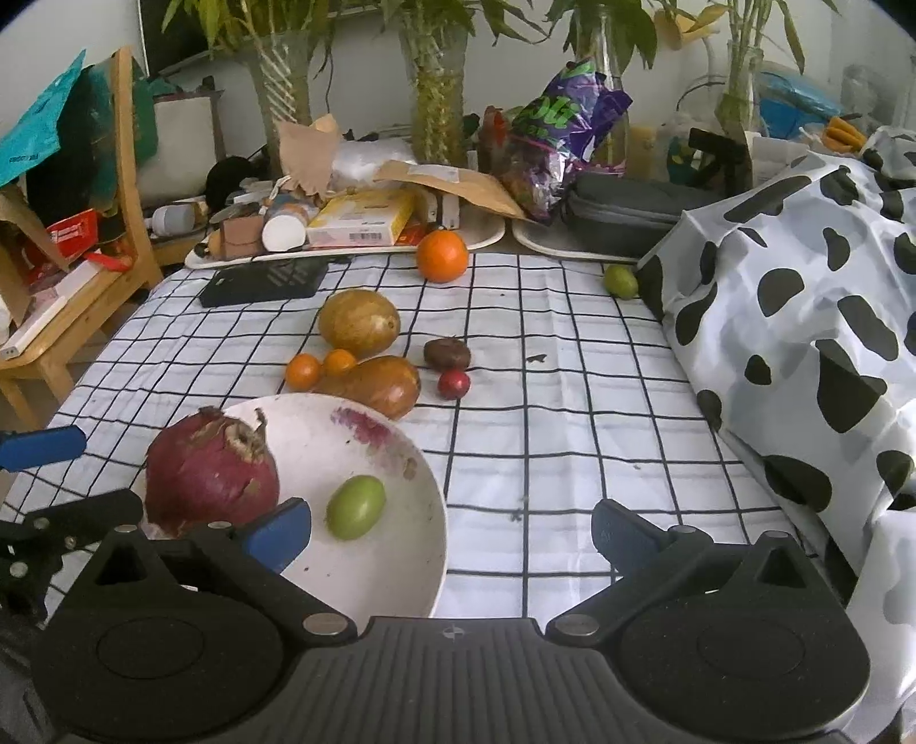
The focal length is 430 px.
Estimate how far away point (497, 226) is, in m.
0.476
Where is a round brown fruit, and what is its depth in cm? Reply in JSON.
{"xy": [358, 321], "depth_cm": 30.4}
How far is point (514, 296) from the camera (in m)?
0.389
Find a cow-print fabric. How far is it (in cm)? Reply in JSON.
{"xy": [780, 293], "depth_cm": 26.7}
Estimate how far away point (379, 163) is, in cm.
50.2
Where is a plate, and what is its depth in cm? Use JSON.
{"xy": [322, 440], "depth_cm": 26.0}
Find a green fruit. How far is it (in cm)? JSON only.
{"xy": [354, 507], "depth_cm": 21.1}
